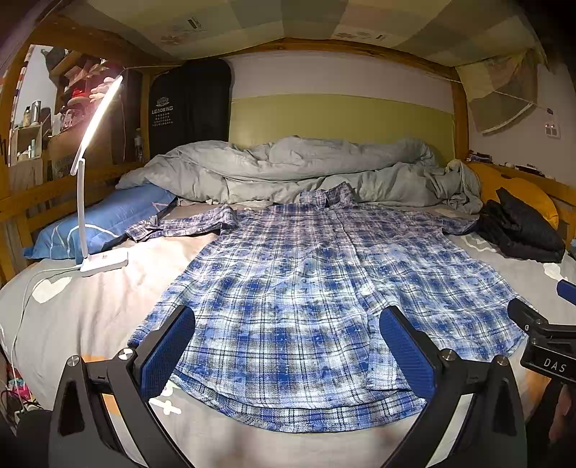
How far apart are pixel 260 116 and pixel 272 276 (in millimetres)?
1122

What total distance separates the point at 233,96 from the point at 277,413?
144.1 centimetres

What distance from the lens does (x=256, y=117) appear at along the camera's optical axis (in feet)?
3.765

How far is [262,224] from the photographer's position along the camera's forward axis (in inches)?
24.92

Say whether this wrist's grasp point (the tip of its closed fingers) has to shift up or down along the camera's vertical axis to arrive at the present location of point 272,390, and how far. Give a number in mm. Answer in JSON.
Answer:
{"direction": "down", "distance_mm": 115}

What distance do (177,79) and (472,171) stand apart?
69.25 inches

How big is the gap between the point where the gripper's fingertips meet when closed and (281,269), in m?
0.257

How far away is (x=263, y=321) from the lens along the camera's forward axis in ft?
0.906

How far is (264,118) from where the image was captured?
114.9cm

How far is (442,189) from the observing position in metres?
0.862

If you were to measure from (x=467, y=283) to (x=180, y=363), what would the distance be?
44.7cm

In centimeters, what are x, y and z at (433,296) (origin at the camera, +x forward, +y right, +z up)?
(28.1, 22.4, -8.3)

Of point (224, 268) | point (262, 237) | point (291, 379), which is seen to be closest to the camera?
point (291, 379)

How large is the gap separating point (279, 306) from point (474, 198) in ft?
3.432

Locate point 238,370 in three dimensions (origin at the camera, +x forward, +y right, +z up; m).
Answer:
(0.207, -0.054, -0.138)

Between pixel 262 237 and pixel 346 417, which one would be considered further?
pixel 262 237

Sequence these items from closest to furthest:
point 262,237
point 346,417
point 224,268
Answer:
point 346,417 → point 224,268 → point 262,237

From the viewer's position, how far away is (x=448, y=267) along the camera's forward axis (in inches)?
13.38

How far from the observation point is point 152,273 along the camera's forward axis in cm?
36.8

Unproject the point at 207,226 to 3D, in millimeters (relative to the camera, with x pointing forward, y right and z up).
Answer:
(587, -224, 45)

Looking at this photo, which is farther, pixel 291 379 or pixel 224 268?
pixel 224 268

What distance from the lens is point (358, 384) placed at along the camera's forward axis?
18.7cm

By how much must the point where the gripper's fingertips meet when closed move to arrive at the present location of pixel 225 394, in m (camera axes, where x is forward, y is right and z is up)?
(0.047, -0.062, -0.118)

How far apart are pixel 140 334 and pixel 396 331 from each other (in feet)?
0.882

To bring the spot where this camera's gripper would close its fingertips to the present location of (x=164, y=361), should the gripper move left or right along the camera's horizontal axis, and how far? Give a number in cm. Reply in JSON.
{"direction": "left", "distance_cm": 5.1}

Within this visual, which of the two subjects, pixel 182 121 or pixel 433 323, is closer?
pixel 433 323

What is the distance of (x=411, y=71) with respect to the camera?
0.943m
